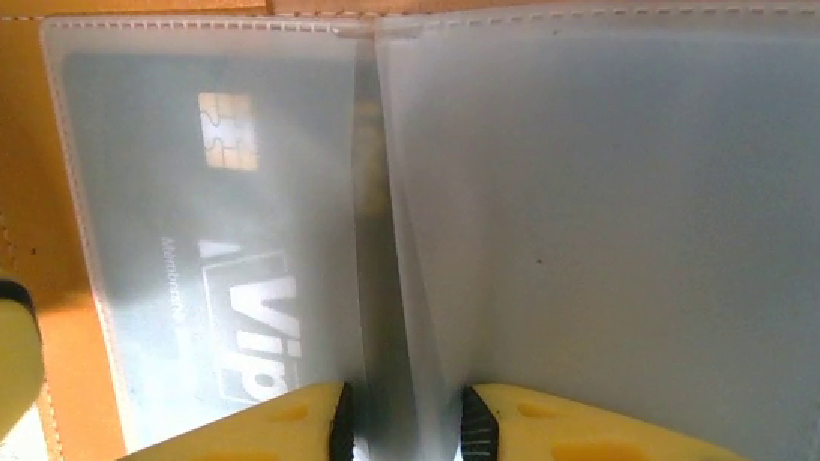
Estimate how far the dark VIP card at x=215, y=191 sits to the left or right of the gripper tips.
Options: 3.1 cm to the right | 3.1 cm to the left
3.1 cm to the left
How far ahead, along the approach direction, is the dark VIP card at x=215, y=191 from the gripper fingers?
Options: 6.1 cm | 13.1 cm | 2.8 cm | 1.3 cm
1.3 cm
